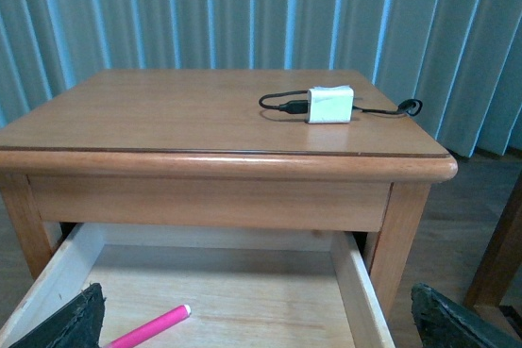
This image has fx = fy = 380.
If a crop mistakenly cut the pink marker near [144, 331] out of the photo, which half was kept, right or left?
right
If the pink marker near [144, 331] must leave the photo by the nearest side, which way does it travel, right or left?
left
